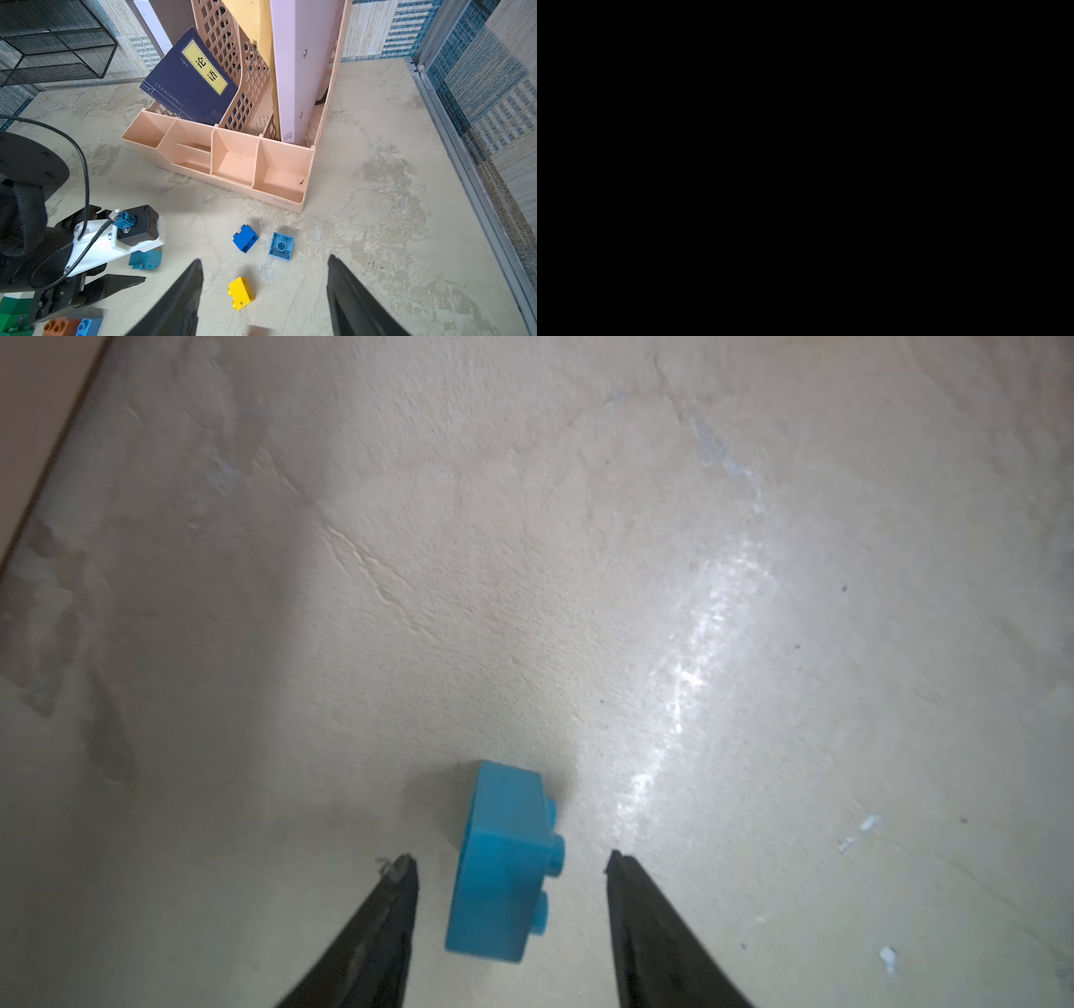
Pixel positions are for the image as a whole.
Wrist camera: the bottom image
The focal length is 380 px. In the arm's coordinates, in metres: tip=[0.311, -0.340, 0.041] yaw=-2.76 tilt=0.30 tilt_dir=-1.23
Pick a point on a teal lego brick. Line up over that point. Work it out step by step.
Teal lego brick: at (500, 871)
Spot straight below the gripper: (519, 875)
Gap right in the image ≈ -0.005 m
Gap up in the image ≈ 0.012 m
Image right, in the arm's axes = (cos(yaw), sin(yaw)) = (cos(-2.76), sin(-2.76)) = (-0.928, -0.372)
Image up, in the arm's axes = (-sin(yaw), cos(yaw)) = (0.372, -0.928)
Move = gap right · image right + gap up · image up = -0.005 · (-0.928, -0.372) + 0.012 · (0.372, -0.928) = (0.009, -0.009) m
Target = tip + move = (0.311, -0.340) + (0.009, -0.009) = (0.320, -0.349) m
Length of the move = √(0.009² + (-0.009)²) = 0.013 m
Already lined up (within 0.02 m)? 0.013 < 0.02, so yes
